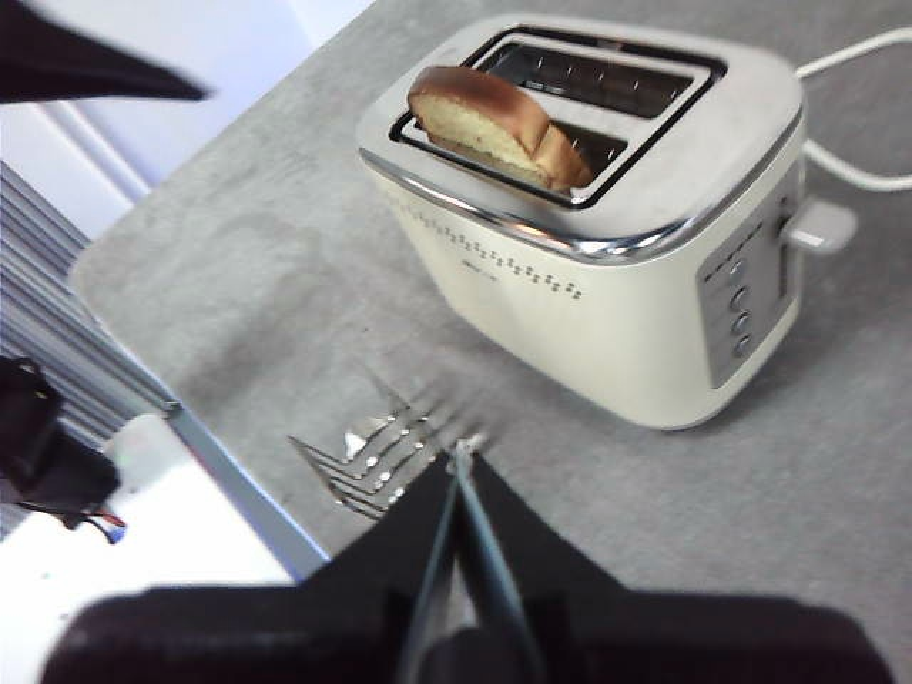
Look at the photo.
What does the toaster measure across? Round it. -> It's about 28 cm across.
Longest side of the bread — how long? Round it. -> I'd guess 9 cm.
